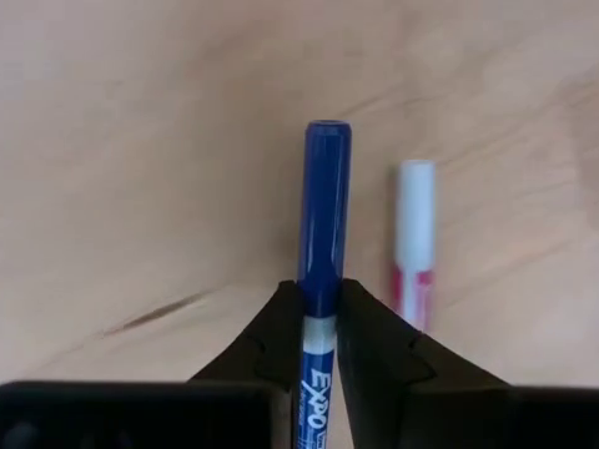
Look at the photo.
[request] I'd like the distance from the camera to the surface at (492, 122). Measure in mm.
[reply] 111 mm
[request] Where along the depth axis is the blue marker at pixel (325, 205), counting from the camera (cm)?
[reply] 9.3 cm
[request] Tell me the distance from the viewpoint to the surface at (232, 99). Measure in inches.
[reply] 3.8 in
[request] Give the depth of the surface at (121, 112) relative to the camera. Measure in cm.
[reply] 9.2 cm
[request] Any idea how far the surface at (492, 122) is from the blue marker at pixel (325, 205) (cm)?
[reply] 5.4 cm
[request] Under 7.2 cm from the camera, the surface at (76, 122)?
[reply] No
